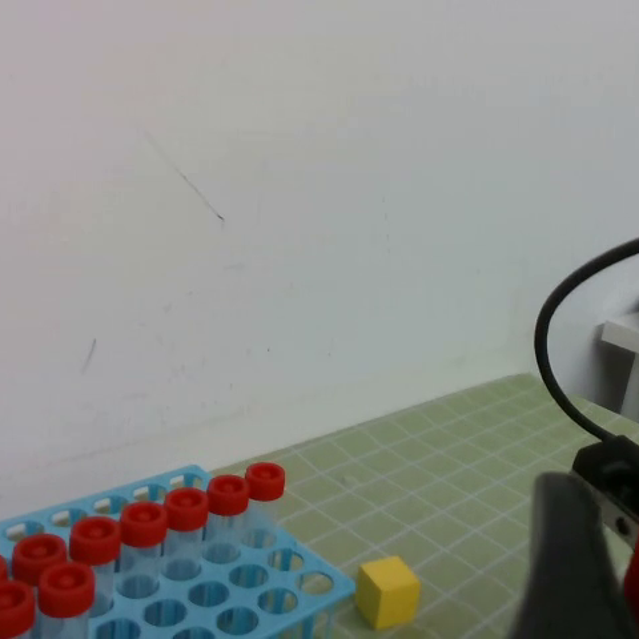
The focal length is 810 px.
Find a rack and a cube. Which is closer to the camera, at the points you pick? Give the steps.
Rack: at (197, 606), depth ~ 43.5 cm
Cube: at (389, 591), depth ~ 51.0 cm
Depths: 43.5 < 51.0
Answer: rack
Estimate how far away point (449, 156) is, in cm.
76.4
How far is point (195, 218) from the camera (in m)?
0.59
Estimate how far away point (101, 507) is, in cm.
56.7
